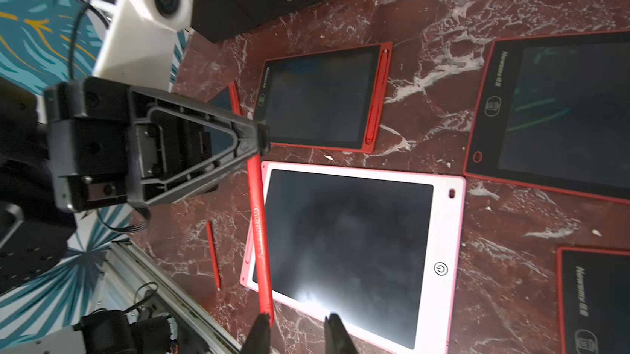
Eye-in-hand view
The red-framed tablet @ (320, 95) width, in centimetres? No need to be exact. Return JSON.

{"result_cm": 14}

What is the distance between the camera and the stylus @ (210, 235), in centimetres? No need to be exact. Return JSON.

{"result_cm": 46}

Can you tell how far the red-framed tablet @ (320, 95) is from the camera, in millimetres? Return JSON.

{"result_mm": 384}

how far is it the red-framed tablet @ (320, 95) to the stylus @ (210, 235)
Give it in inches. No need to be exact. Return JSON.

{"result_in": 12}

